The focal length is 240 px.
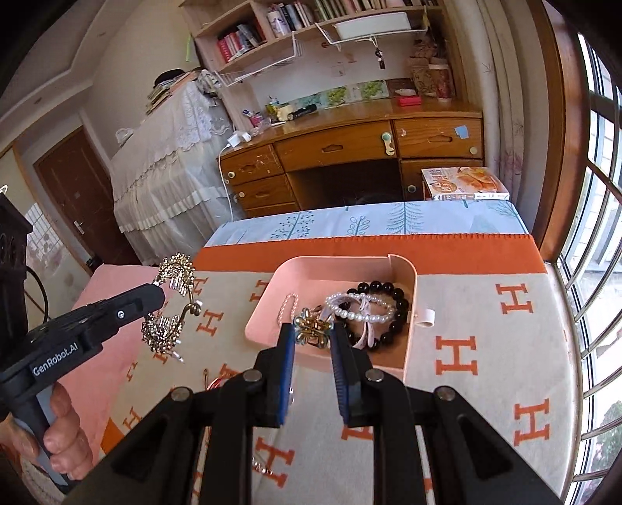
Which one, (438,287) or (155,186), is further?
(155,186)

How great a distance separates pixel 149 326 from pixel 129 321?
0.090 ft

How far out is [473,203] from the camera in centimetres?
34.0

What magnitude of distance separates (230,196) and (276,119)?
52.1cm

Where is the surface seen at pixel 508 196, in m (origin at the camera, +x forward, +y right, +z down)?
(0.464, 0.538, -0.195)

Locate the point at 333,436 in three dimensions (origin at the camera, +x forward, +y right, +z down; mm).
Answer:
(187, 21, 164)

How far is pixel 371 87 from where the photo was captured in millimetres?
992

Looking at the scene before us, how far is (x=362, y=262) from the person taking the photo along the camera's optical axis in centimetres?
27.9

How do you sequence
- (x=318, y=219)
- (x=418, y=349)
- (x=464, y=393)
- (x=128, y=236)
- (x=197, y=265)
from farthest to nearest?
(x=128, y=236), (x=197, y=265), (x=318, y=219), (x=418, y=349), (x=464, y=393)

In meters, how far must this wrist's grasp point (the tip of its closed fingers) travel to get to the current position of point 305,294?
0.197

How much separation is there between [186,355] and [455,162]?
974mm

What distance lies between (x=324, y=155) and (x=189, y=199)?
78.7 centimetres

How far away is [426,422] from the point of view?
6.2cm

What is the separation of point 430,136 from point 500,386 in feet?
2.648

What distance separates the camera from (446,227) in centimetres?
32.4

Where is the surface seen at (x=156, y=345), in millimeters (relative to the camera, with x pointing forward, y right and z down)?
(135, -110, 55)

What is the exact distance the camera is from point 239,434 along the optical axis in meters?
0.050

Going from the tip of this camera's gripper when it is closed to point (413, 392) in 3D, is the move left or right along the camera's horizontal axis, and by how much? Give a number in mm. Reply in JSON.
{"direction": "right", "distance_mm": 35}

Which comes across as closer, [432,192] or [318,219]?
[318,219]

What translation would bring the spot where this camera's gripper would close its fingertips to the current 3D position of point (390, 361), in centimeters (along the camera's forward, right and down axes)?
(9.2, 8.0, 6.0)

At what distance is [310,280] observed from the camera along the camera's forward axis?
340mm

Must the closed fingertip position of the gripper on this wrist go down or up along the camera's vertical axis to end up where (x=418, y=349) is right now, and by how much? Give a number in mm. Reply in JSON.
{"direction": "down", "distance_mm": 49}

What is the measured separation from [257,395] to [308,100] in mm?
1498

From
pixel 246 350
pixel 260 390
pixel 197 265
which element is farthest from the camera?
pixel 197 265

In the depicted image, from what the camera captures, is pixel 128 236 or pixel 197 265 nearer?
pixel 197 265

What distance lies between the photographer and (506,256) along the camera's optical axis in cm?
24.7

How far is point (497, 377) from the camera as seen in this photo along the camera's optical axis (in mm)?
164
